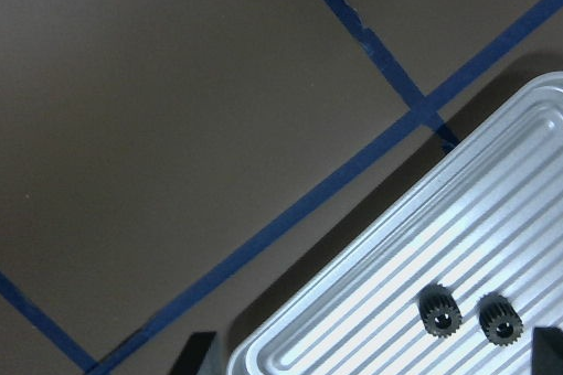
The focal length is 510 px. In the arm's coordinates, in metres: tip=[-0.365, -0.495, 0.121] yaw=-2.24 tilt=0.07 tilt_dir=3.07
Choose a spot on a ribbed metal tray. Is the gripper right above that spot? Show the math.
Ribbed metal tray: at (551, 211)
Where the gripper would land: (347, 223)
Offset right in the picture ≈ 0.112 m
Offset up in the picture ≈ 0.004 m
Picture right, in the arm's axes = (cos(yaw), sin(yaw)) = (cos(-2.24), sin(-2.24)) = (-0.620, -0.784)
Picture up, in the arm's axes = (-sin(yaw), cos(yaw)) = (0.784, -0.620)
Move = offset right · picture right + offset up · picture up = 0.112 · (-0.620, -0.784) + 0.004 · (0.784, -0.620) = (-0.066, -0.090) m
Goal = tip + move = (-0.365, -0.495) + (-0.066, -0.090) = (-0.431, -0.585) m
Length of the move = √((-0.066)² + (-0.090)²) = 0.112 m
Lined up (within 0.02 m)? 0.112 ≥ 0.02, so no
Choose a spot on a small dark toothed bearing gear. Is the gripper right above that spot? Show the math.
Small dark toothed bearing gear: at (441, 315)
Where the gripper would land: (347, 223)
Offset right in the picture ≈ 0.051 m
Offset up in the picture ≈ -0.054 m
Picture right, in the arm's axes = (cos(yaw), sin(yaw)) = (cos(-2.24), sin(-2.24)) = (-0.620, -0.784)
Picture up, in the arm's axes = (-sin(yaw), cos(yaw)) = (0.784, -0.620)
Move = offset right · picture right + offset up · picture up = 0.051 · (-0.620, -0.784) + (-0.054) · (0.784, -0.620) = (-0.074, -0.007) m
Goal = tip + move = (-0.365, -0.495) + (-0.074, -0.007) = (-0.439, -0.502) m
Length of the move = √((-0.074)² + (-0.007)²) = 0.074 m
Lined up (within 0.02 m)? 0.074 ≥ 0.02, so no
